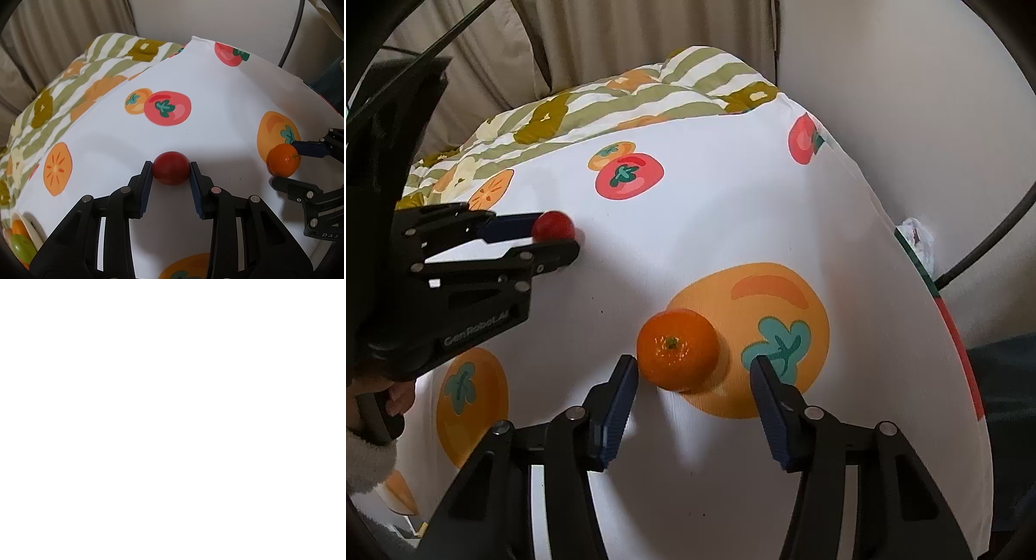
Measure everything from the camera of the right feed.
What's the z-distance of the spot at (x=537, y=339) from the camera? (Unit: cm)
Measured from the camera, the spot at (x=537, y=339) is 14.3 centimeters away.
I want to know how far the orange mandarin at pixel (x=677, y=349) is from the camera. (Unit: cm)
Measured from the camera, the orange mandarin at pixel (x=677, y=349) is 10.4 centimeters away.
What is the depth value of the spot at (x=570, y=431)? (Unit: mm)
The distance from the camera to the spot at (x=570, y=431) is 65 millimeters.
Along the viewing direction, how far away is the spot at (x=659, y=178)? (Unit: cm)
The distance from the camera to the spot at (x=659, y=178) is 19.3 centimeters.
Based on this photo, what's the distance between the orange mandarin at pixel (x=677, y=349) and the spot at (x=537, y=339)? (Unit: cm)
In the real scene, the orange mandarin at pixel (x=677, y=349) and the spot at (x=537, y=339) are separated by 9.9 centimeters, point to point.
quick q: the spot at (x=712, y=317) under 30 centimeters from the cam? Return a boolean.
True
